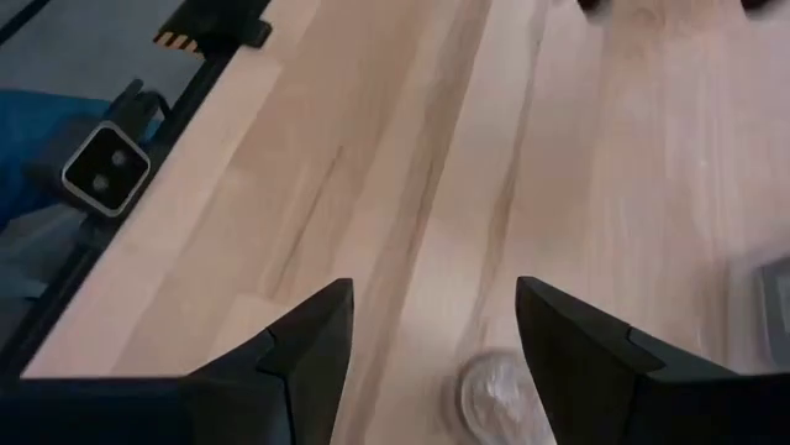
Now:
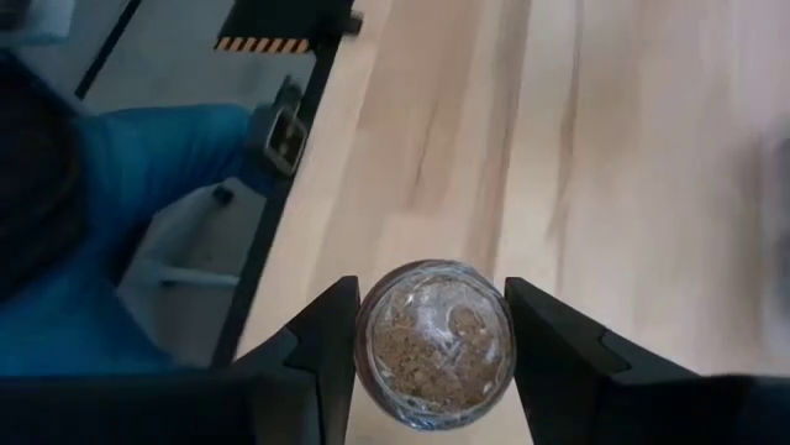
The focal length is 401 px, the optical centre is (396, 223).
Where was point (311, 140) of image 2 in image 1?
[165, 169]
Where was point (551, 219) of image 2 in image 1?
[462, 336]
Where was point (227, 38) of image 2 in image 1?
[170, 34]
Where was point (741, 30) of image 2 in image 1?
[704, 127]
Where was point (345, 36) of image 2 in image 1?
[243, 46]
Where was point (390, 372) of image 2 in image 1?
moved
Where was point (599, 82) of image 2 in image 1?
[544, 158]
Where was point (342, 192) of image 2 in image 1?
[185, 252]
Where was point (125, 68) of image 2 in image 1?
[39, 41]
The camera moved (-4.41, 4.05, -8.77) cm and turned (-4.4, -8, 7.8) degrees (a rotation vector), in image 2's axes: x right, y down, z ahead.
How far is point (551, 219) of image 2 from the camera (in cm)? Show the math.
In image 1: (462, 336)
Lens distortion: small
Corrected for the turn = (462, 336) rotated by (4.4, 8, -7.8) degrees = (533, 293)
Disparity in y = 293 − 219 = 74 px
Pixels from centre = 293 − 223 = 70 px
Depth = (focal length × move down − pixels from centre × move ahead) ÷ disparity = (401 × 4.05 − 70 × (-8.77)) ÷ 74 = (1624.05 − (-613.9)) ÷ 74 = 2237.95 ÷ 74 = 30.2 cm
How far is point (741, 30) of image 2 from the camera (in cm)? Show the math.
In image 1: (704, 127)
Lens distortion: small
Corrected for the turn = (704, 127) rotated by (4.4, 8, -7.8) degrees = (793, 26)
Disparity in x = 793 − 741 = 52 px
Pixels from centre = 793 − 396 = 397 px
Depth = (focal length × move right − pixels from centre × move ahead) ÷ disparity = (401 × (-4.41) − 397 × (-8.77)) ÷ 52 = (-1768.41 − (-3481.69)) ÷ 52 = 1713.28 ÷ 52 = 32.9 cm
